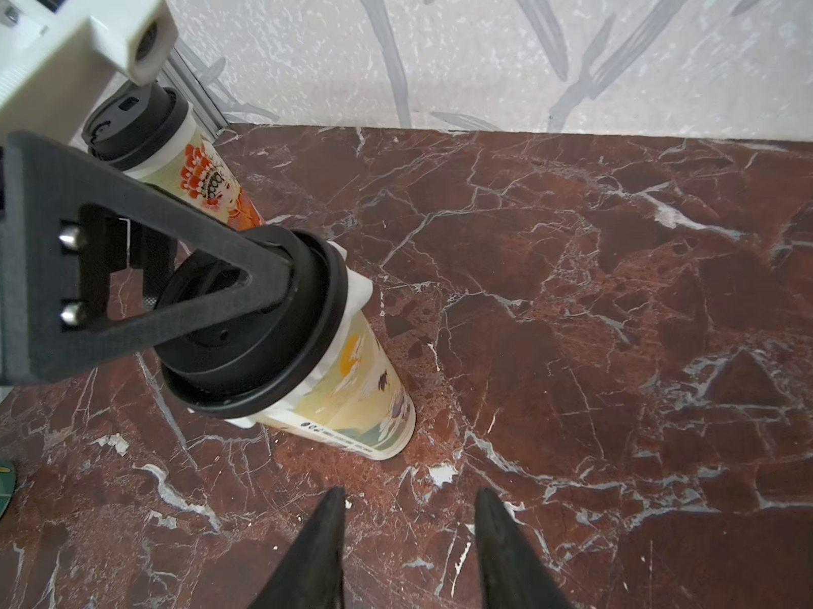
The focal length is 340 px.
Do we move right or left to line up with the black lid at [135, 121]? The answer is left.
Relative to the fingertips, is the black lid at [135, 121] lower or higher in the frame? In the frame, the black lid at [135, 121] appears higher than the fingertips.
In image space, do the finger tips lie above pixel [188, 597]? Yes.
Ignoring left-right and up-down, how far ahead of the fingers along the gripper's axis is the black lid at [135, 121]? Close to 23.6 centimeters.
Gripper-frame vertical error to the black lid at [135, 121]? Move 9.0 centimeters up.
